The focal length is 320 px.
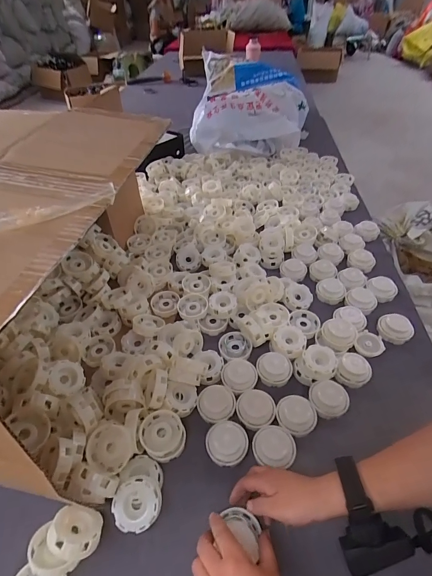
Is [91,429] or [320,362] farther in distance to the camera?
[320,362]

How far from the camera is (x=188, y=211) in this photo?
38.00 inches

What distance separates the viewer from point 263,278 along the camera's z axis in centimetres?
74.3

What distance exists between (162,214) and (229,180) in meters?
0.305

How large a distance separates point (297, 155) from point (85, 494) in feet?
3.981

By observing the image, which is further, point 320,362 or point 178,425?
point 320,362

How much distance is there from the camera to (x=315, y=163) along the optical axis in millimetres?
1192

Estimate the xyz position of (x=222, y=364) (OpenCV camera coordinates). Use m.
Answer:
(0.012, 0.144, 0.604)

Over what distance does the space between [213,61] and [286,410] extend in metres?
1.563

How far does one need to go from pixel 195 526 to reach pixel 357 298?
527 millimetres

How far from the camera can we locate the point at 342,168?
1.154m

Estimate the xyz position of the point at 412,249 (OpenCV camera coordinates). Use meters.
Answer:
(0.568, -0.112, 0.925)

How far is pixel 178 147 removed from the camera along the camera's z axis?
3.843ft

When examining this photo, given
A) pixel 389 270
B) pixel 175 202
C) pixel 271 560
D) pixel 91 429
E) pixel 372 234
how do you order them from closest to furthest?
pixel 271 560, pixel 91 429, pixel 389 270, pixel 372 234, pixel 175 202

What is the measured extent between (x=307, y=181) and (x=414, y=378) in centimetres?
75.6

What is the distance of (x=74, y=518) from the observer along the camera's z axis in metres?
0.434

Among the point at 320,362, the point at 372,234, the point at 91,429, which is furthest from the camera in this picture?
the point at 372,234

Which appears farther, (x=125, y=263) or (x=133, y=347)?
(x=125, y=263)

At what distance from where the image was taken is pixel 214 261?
2.598 ft

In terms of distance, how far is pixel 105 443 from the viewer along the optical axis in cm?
47.3

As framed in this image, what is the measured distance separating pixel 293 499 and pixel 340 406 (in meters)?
0.184

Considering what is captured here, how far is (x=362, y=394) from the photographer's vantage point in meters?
0.562

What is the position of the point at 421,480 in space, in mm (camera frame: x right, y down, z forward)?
(220, 206, 341)
